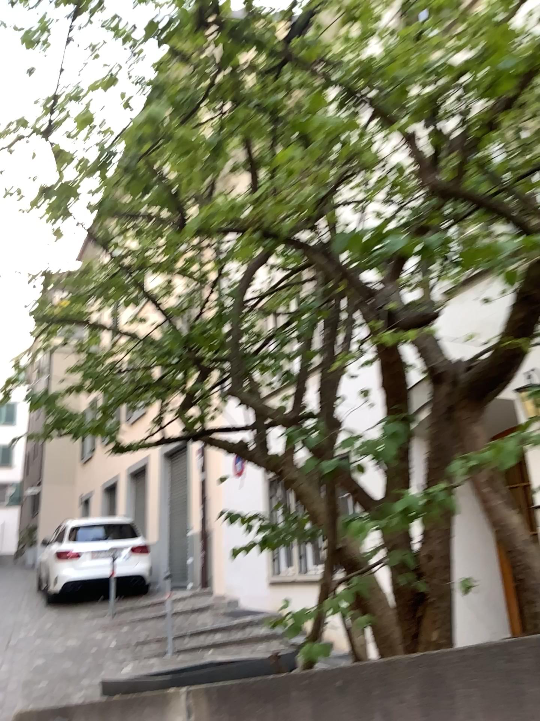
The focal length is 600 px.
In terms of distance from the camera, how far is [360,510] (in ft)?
6.49

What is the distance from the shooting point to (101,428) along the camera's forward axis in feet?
8.67

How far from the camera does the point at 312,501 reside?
7.44 feet

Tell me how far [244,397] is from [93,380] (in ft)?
2.26

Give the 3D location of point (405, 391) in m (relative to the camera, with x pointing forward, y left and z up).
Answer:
(1.76, -0.39, -0.10)

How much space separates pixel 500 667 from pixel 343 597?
40.8 inches

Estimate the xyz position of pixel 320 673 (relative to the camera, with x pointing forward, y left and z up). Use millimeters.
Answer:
(1349, -111, -704)

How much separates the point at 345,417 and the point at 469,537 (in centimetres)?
140

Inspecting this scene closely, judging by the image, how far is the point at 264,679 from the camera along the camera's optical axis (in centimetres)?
145

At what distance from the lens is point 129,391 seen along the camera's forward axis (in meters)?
2.54

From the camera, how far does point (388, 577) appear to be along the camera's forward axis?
6.09 ft

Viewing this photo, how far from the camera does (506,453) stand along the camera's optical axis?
3.36 ft

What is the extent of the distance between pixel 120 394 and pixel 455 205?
4.93ft

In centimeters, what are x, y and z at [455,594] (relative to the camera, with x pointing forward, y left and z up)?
(158, -48, -62)

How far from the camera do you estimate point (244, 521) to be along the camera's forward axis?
2.38m

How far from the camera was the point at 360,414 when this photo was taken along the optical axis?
300cm
